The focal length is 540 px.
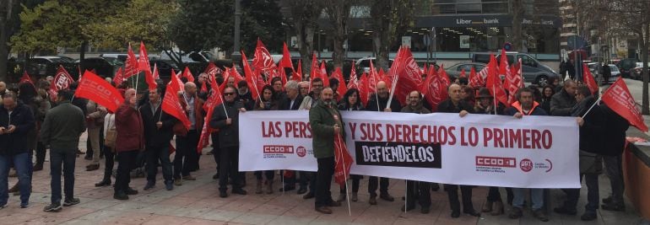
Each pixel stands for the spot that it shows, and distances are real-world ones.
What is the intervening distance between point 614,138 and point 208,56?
30.8m

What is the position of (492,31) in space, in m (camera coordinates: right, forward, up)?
(13.74, 44.41, 6.65)

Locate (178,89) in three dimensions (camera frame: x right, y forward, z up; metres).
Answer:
(-2.48, 9.18, 0.39)

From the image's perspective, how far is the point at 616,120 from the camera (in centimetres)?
657

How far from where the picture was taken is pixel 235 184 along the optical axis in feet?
27.1

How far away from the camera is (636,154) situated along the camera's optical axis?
690 cm

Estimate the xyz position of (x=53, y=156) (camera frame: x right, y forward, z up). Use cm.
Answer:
(-359, 717, -58)

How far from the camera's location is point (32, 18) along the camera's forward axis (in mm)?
29453

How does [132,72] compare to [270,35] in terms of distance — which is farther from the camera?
[270,35]

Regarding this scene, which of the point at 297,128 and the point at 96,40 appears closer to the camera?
the point at 297,128

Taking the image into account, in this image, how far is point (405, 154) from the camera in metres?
7.13

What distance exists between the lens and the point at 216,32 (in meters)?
28.2

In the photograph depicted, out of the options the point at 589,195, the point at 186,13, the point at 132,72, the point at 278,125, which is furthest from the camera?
the point at 186,13

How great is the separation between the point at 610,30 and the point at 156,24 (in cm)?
2201

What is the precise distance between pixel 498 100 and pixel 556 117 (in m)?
1.48

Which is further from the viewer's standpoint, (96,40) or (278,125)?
(96,40)

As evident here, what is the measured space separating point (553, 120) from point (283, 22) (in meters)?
26.0

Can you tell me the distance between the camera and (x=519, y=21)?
82.1 ft

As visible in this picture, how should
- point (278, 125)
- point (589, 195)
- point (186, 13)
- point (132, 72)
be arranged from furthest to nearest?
point (186, 13) > point (132, 72) > point (278, 125) > point (589, 195)

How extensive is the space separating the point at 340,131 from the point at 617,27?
16.4m

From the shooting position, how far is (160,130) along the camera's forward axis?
8.30m

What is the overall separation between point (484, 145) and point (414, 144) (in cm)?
88

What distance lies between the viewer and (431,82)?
9.51 m
